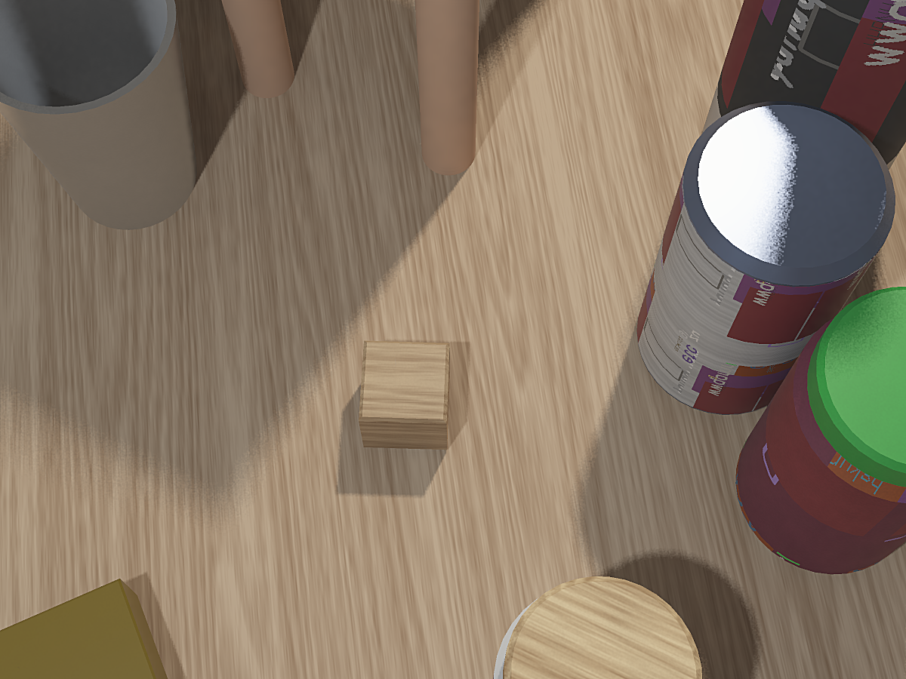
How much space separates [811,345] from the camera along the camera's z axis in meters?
0.41

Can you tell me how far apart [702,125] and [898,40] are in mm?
146

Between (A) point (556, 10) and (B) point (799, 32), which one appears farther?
(A) point (556, 10)

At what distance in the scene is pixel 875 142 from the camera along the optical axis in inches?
18.74

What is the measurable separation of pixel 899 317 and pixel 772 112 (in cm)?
7.7

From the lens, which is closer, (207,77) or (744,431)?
(744,431)

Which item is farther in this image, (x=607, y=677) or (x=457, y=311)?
(x=457, y=311)

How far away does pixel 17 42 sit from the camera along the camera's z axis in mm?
488

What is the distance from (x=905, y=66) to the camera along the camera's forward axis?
1.414 ft

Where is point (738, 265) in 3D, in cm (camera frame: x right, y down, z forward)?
(8.7, -2.3, 40.0)

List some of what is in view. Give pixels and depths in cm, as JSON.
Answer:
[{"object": "cube", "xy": [405, 394], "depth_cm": 47.6}]

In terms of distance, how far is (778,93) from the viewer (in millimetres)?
464

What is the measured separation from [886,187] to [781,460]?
0.09 m

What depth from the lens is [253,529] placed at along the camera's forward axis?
1.605ft

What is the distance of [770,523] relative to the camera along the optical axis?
463mm

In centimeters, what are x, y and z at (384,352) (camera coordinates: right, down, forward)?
(-2.5, 0.5, 48.3)

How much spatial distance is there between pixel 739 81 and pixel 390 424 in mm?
180

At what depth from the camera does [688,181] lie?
411mm
